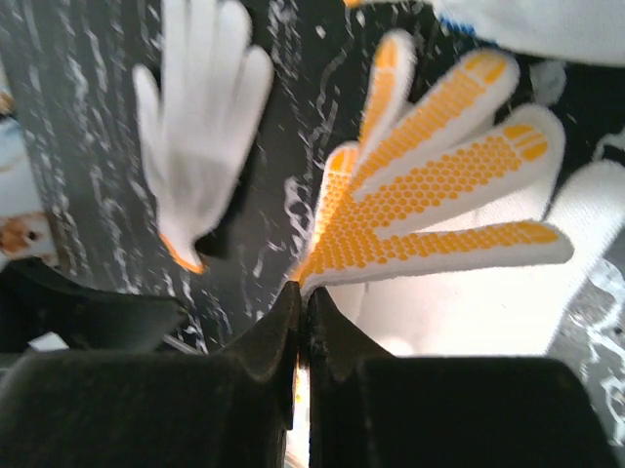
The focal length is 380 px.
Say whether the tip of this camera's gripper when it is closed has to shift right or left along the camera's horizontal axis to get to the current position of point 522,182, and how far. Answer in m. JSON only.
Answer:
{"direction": "right", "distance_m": 0.087}

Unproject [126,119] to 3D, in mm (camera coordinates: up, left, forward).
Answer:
(117, 183, 373)

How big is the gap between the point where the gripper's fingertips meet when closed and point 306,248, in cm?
12.5

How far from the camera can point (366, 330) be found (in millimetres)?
254

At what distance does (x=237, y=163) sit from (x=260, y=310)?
12.7cm

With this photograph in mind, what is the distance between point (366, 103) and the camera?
212 millimetres

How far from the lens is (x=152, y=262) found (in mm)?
426

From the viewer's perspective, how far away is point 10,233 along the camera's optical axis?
0.63 metres

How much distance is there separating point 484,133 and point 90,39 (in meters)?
0.39

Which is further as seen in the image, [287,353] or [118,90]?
[118,90]

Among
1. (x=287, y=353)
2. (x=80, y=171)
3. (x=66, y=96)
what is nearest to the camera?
(x=287, y=353)

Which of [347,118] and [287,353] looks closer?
[287,353]

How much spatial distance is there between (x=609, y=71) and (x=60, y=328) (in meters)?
0.30

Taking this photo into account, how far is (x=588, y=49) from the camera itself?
139 millimetres

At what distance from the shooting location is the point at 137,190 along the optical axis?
0.40 meters

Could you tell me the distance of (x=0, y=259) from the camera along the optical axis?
624mm

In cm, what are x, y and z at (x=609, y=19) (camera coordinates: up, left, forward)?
(7.7, -10.5, 13.4)

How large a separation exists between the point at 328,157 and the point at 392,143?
0.248 ft

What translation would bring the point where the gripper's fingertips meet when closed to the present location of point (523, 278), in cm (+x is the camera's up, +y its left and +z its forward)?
(0.0, -10.4, 3.4)

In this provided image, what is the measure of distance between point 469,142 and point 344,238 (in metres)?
0.07

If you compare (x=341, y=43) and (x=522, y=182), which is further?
(x=341, y=43)

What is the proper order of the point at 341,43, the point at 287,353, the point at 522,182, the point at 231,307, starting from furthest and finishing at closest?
the point at 231,307 > the point at 341,43 > the point at 522,182 > the point at 287,353

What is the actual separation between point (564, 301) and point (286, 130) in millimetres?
185

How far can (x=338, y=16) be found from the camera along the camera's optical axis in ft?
0.68

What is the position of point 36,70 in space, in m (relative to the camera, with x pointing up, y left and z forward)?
(0.208, 0.343, 0.469)

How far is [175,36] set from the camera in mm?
286

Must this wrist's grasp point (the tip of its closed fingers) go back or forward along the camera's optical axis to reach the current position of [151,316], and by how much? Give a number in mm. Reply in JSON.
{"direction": "forward", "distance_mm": 63}
